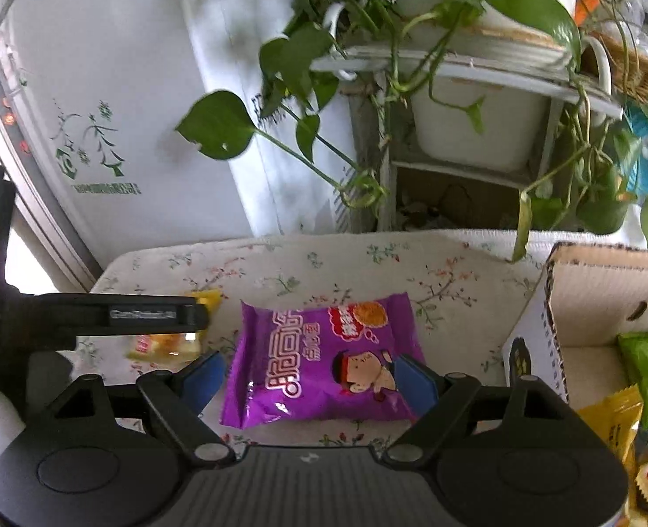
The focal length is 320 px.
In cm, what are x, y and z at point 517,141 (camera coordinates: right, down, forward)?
(28.0, -17.9, 39.1)

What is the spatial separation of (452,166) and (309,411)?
432 millimetres

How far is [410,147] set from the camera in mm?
496

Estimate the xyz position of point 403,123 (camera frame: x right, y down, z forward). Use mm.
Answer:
(125, -219, 470)

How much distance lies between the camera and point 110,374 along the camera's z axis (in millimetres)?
207

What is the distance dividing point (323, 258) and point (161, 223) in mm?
213

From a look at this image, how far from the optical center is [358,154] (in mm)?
505

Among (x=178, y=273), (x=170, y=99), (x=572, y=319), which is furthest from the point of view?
(x=178, y=273)

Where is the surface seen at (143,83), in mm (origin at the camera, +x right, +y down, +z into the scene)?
(-151, -157, 217)

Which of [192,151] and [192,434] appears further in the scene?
[192,151]

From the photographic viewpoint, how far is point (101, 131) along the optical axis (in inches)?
11.01

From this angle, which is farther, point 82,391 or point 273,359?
point 273,359

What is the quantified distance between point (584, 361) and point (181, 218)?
0.39 metres

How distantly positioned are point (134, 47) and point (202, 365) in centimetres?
25.7

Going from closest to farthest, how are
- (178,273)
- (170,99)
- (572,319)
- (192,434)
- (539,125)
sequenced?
(192,434)
(572,319)
(170,99)
(178,273)
(539,125)

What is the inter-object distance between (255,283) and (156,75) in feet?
0.65

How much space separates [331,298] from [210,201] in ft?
0.50

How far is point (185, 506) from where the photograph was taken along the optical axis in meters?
0.04

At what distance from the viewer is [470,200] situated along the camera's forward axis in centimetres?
63.8

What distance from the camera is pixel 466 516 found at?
1.40 inches

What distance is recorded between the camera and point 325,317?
0.20 metres

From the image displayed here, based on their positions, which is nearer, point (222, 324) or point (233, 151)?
point (233, 151)

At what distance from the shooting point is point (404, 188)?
0.69m
